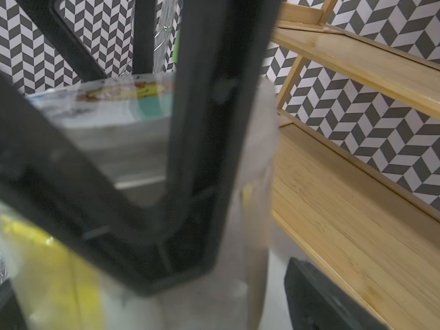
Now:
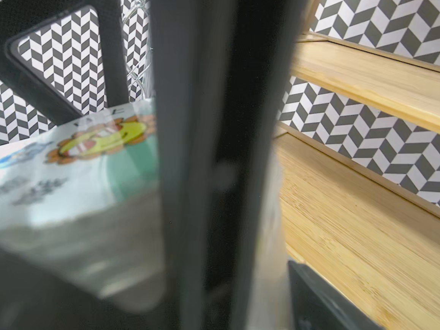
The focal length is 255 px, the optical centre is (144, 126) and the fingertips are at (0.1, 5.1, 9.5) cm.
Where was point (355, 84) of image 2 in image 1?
[370, 72]
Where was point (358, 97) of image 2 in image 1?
[371, 84]
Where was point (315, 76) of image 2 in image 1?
[330, 60]
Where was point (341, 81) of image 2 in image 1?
[356, 67]
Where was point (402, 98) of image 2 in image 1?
[414, 89]
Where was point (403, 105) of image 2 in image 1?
[415, 94]
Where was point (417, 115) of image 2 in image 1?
[428, 104]
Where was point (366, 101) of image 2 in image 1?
[379, 88]
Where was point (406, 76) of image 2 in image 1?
[420, 74]
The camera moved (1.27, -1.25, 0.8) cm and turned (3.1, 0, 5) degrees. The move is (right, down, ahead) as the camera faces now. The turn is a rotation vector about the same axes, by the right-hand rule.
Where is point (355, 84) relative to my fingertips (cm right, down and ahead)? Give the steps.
In image 1: (370, 72)
Lens distortion: small
With the camera's turn undone = (370, 72) rotated by (-3.1, 0, -5) degrees = (362, 67)
Disparity in y = 67 - 84 = -17 px
Pixels from centre = 67 - 126 = -59 px
Depth = (focal length * move down - pixels from centre * move ahead) / disparity = (255 * (-1.25) - (-59) * 0.8) / (-17) = (-318.75 - (-47.2)) / (-17) = -271.55 / (-17) = 16.0 cm
Right of the camera = (x - centre x) * depth / focal length = (355 - 144) * 16.0 / 255 = 13.2 cm
Down from the camera = (y - centre y) * depth / focal length = (84 - 126) * 16.0 / 255 = -2.6 cm
Offset = (right, down, depth) - fingertips = (13.2, -2.6, 16.0) - (0.1, 5.1, 9.5) = (13.1, -7.7, 6.5) cm
Between the fingers? no
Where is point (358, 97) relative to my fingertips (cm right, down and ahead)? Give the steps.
In image 1: (371, 84)
Lens distortion: small
With the camera's turn undone = (371, 84) rotated by (-3.1, 0, -5) degrees = (365, 79)
Disparity in y = 79 - 97 = -18 px
Pixels from centre = 79 - 126 = -47 px
Depth = (focal length * move down - pixels from centre * move ahead) / disparity = (255 * (-1.25) - (-47) * 0.8) / (-18) = (-318.75 - (-37.6)) / (-18) = -281.15 / (-18) = 15.6 cm
Right of the camera = (x - centre x) * depth / focal length = (358 - 144) * 15.6 / 255 = 13.1 cm
Down from the camera = (y - centre y) * depth / focal length = (97 - 126) * 15.6 / 255 = -1.8 cm
Offset = (right, down, depth) - fingertips = (13.1, -1.8, 15.6) - (0.1, 5.1, 9.5) = (13.0, -6.9, 6.1) cm
Between the fingers? no
